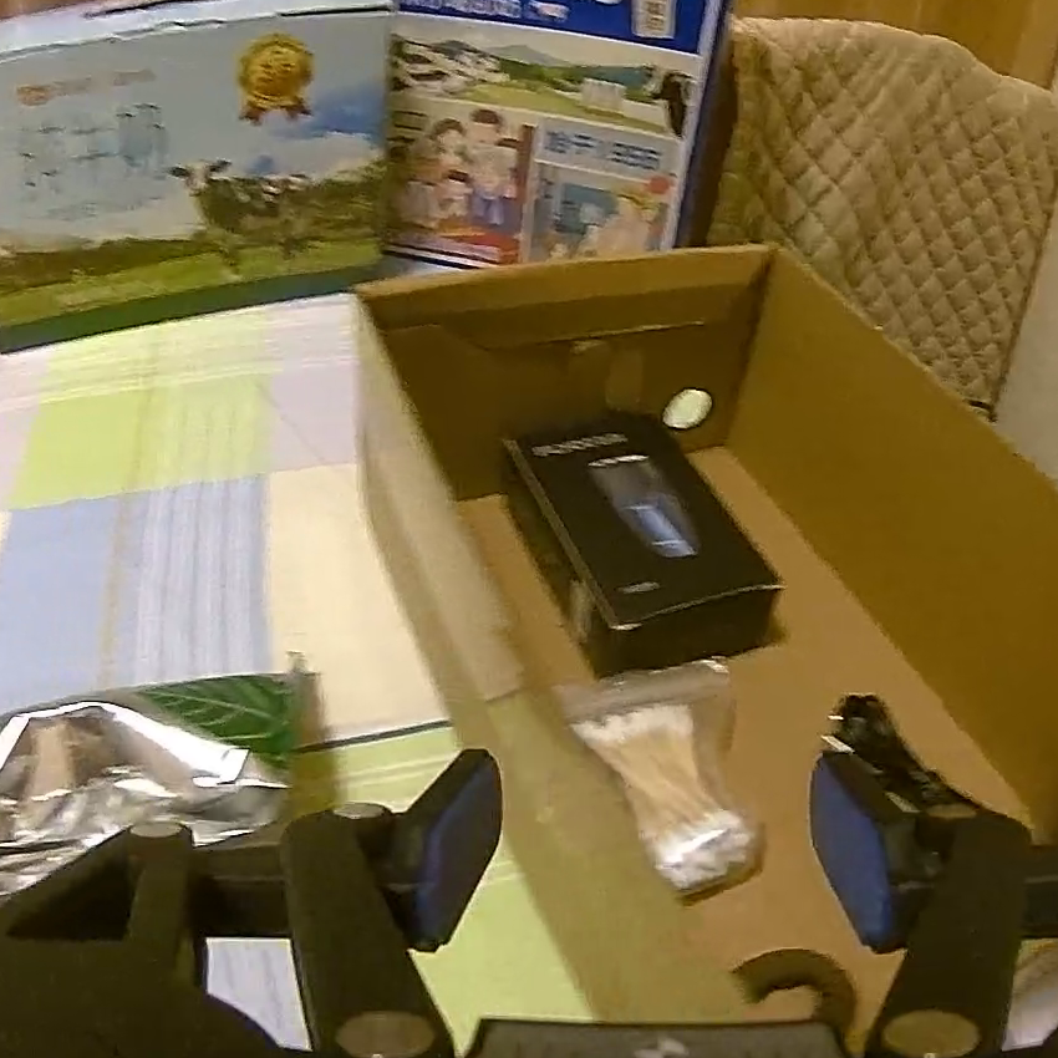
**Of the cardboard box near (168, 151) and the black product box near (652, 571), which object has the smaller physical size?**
the black product box

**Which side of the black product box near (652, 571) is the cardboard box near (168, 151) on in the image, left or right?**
left

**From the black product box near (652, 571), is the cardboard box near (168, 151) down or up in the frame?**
up

